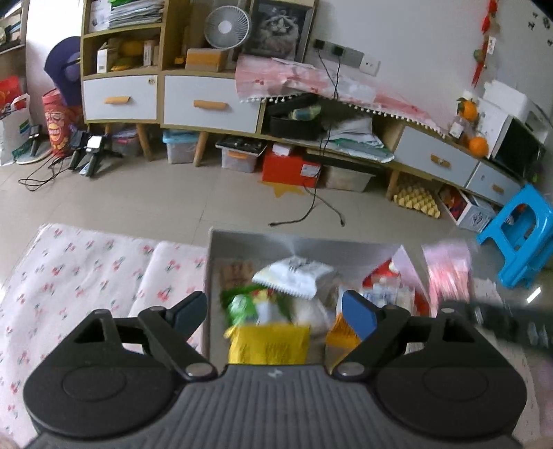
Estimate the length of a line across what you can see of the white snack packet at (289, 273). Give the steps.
Actual size ≈ 6.1 cm
Opposite edges: (265, 266), (324, 284)
Size in the image = sqrt((324 - 265)^2 + (284 - 266)^2) = 62 px
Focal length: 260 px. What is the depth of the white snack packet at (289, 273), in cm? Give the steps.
Distance = focal length * actual size / size in the image = 260 * 6.1 / 62 = 25.6 cm
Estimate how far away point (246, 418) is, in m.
0.04
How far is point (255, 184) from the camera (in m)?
0.99
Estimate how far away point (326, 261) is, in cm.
31.1
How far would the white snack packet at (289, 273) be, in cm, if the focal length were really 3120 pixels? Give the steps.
Distance = focal length * actual size / size in the image = 3120 * 6.1 / 62 = 307.0 cm
